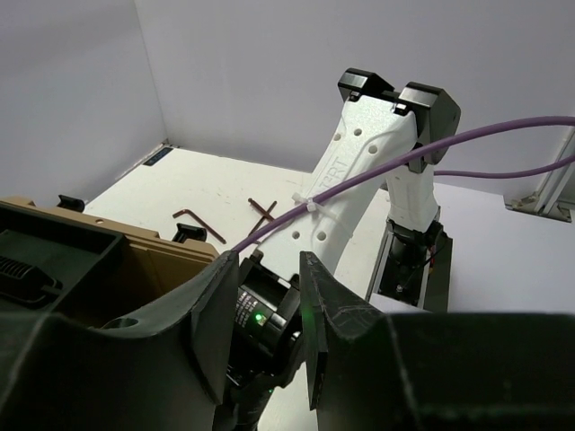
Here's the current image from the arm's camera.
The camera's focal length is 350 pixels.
Pixel (323, 312) further away than pixel (466, 93)? Answer in JSON. -> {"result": false}
What's the z-distance of pixel (245, 73) from the camera in cm? Answer in JSON. -> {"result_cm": 90.2}
What's the distance to pixel (314, 74) from the camera position in cm? Answer in JSON. -> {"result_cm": 83.5}
How far is pixel (132, 143) from me, looking through this camera in cm? Answer in JSON. -> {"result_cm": 101.0}
